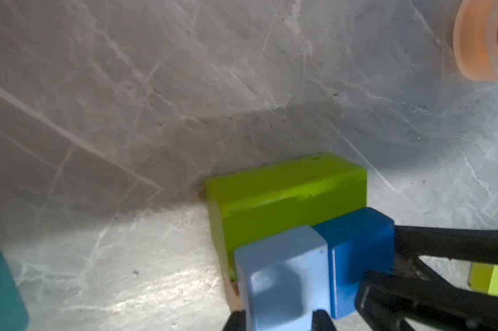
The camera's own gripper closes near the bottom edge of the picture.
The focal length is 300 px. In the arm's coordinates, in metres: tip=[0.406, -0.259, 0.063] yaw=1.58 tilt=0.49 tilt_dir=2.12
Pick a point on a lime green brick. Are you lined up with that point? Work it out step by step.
Lime green brick: pixel (274, 198)
Where the gripper would land: (274, 325)
Gap right in the image ≈ 0.006 m
Gap up in the image ≈ 0.035 m
Image right, in the arm's axes = (cos(yaw), sin(yaw)) = (cos(1.58), sin(1.58)) = (-0.009, 1.000)
Image up, in the arm's axes = (-sin(yaw), cos(yaw)) = (-1.000, -0.009)
Move = gap right · image right + gap up · image up = 0.006 · (-0.009, 1.000) + 0.035 · (-1.000, -0.009) = (-0.035, 0.006) m
Goal = tip + move = (0.406, -0.259) + (-0.035, 0.006) = (0.371, -0.253) m
Distance to move = √((-0.035)² + 0.006²) = 0.036 m
Lined up (within 0.02 m)? 0.036 ≥ 0.02, so no
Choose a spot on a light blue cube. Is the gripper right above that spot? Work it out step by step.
Light blue cube: pixel (282, 266)
Where the gripper would land: (274, 325)
Gap right in the image ≈ 0.002 m
Gap up in the image ≈ 0.019 m
Image right, in the arm's axes = (cos(yaw), sin(yaw)) = (cos(1.58), sin(1.58)) = (-0.009, 1.000)
Image up, in the arm's axes = (-sin(yaw), cos(yaw)) = (-1.000, -0.009)
Move = gap right · image right + gap up · image up = 0.002 · (-0.009, 1.000) + 0.019 · (-1.000, -0.009) = (-0.019, 0.002) m
Goal = tip + move = (0.406, -0.259) + (-0.019, 0.002) = (0.387, -0.257) m
Distance to move = √((-0.019)² + 0.002²) = 0.019 m
Lined up (within 0.02 m)? 0.019 < 0.02, so yes
